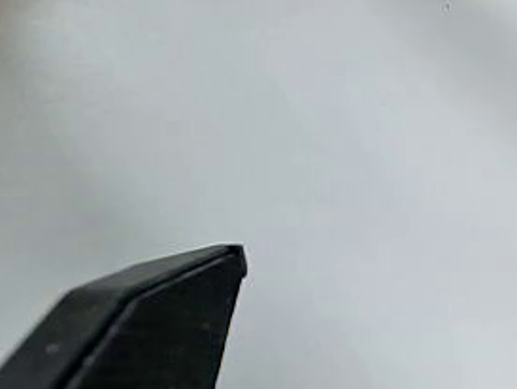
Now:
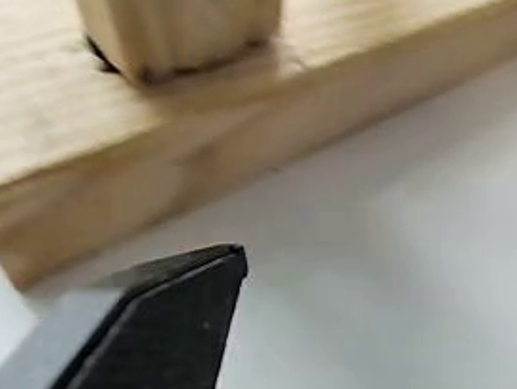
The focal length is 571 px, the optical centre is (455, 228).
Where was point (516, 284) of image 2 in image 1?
[63, 102]
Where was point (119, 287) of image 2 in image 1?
on the gripper
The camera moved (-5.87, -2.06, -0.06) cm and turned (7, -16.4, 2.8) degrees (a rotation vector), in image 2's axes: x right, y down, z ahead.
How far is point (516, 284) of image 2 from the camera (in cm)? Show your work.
Match in image 1: (63, 102)
Lens distortion: small
Without the rotation = (63, 102) rotated by (-7, 16.4, -2.8) degrees = (270, 198)
Parallax in x = 270 − 516 = -246 px
Pixels from centre = 270 − 455 = -185 px
Depth = (focal length × move right − pixels from centre × move ahead) / parallax = (571 × (-5.87) − (-185) × (-0.06)) / (-246) = (-3351.77 − 11.1) / (-246) = -3362.87 / (-246) = 13.7 cm
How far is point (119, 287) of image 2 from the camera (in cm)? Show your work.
Match in image 1: it moves with the camera, so can't triangulate
Depth ≈ 7.2 cm
